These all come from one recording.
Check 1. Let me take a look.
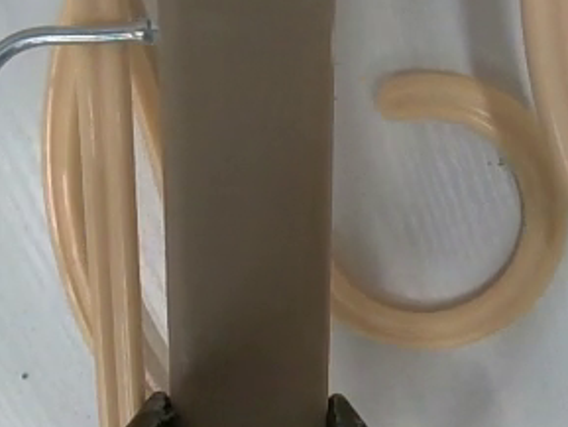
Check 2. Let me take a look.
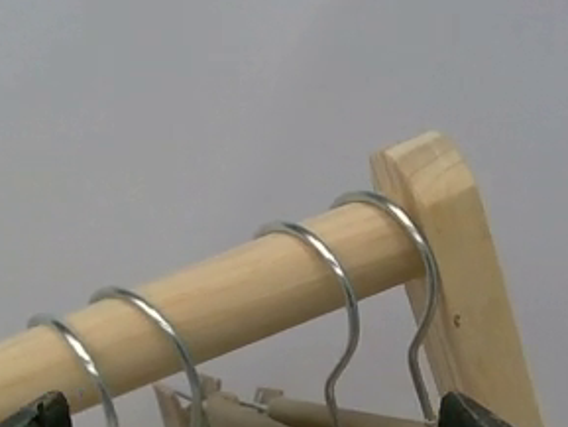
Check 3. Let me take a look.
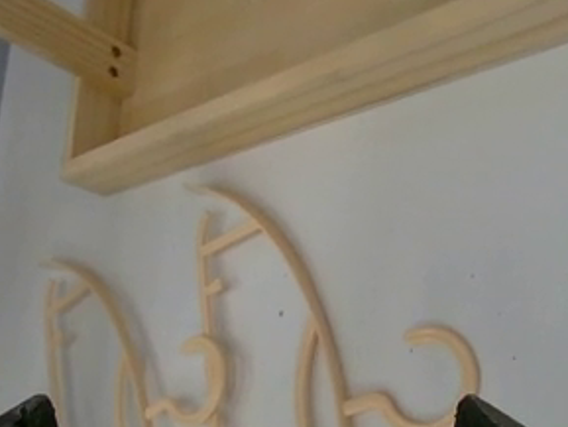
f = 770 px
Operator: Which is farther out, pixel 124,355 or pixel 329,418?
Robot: pixel 124,355
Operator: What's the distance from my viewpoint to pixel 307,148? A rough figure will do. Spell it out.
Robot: fifty-six centimetres
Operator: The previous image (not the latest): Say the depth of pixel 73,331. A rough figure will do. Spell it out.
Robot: twenty-one centimetres
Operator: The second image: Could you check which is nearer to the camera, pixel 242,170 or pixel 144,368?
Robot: pixel 144,368
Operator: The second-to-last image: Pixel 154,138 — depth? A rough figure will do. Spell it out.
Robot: forty-seven centimetres
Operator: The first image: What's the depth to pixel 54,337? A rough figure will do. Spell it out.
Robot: twenty-two centimetres
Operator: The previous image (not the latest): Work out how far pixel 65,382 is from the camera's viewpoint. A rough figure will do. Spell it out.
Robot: twenty-one centimetres
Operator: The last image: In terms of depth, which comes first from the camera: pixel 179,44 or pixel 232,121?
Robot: pixel 232,121
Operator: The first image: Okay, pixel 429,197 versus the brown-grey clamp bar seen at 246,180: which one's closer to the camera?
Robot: the brown-grey clamp bar seen at 246,180
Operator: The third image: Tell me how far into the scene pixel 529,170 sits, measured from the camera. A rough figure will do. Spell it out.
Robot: forty-four centimetres
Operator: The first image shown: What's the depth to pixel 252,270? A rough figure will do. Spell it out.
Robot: twelve centimetres
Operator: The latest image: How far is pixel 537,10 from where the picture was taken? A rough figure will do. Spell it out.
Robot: forty-three centimetres
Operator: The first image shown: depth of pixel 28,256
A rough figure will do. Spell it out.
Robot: twenty-one centimetres
